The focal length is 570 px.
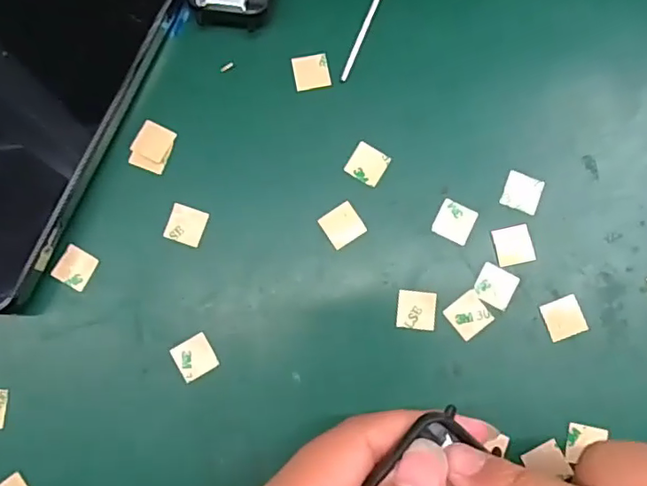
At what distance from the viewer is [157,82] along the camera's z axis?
0.25m

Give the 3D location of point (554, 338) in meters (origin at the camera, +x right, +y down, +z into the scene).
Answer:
(0.094, 0.039, 0.230)

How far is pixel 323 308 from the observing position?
0.766 ft

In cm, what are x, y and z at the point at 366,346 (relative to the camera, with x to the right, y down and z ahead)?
(1.7, 4.2, 23.1)

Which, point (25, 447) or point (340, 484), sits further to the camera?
point (25, 447)

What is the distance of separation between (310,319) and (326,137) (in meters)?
0.08

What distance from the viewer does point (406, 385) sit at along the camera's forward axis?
229 mm

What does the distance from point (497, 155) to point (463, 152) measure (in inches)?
0.56

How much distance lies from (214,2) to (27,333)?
0.532 ft

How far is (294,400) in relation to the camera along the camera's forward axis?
0.748ft

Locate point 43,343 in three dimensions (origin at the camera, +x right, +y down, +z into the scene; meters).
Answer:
(-0.116, 0.042, 0.236)

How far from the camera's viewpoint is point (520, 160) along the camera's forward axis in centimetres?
24.1

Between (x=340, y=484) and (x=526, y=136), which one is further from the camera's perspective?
(x=526, y=136)

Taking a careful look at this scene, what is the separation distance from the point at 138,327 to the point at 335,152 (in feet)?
0.36

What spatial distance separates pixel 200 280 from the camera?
0.774ft

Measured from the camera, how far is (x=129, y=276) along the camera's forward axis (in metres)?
0.24

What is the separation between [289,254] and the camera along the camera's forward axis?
23.7 centimetres

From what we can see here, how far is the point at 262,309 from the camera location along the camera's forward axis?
233mm

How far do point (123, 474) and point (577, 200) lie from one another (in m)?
0.22

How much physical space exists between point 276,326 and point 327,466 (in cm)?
6.7
